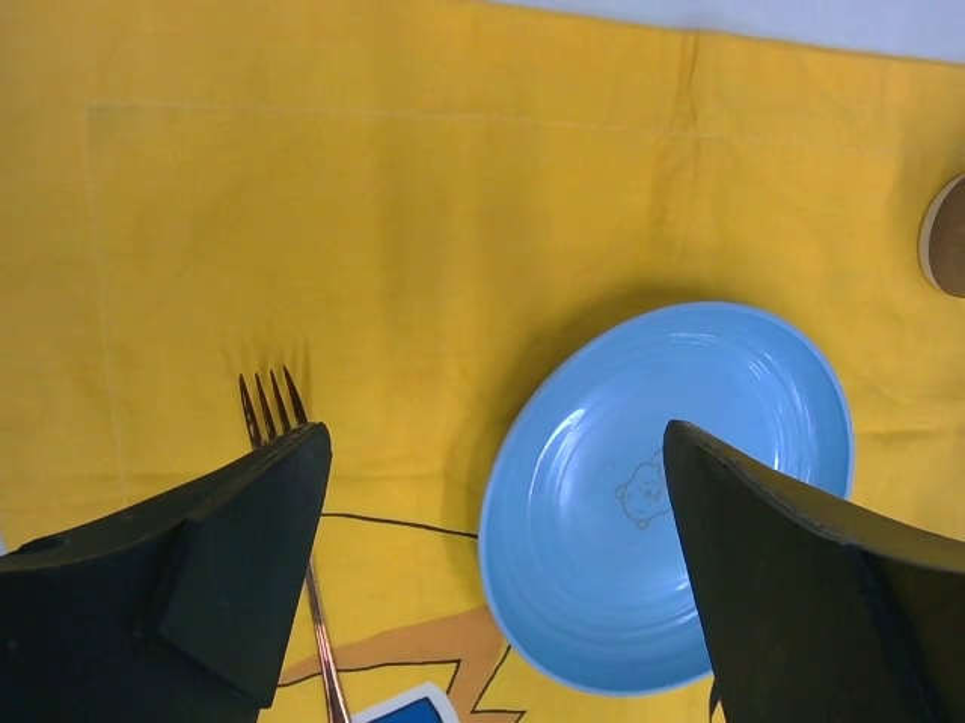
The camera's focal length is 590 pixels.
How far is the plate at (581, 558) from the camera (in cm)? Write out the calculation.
Actual size ≈ 19.4 cm
Edge pixels: (523, 657), (786, 323)
Apparent size = √((786 − 523)² + (657 − 323)²) = 425 px
Depth = focal length × actual size ÷ apparent size = 590 × 19.4 ÷ 425 = 26.9 cm
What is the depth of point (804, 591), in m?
0.08
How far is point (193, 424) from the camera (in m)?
0.23
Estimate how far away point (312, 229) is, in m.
0.22
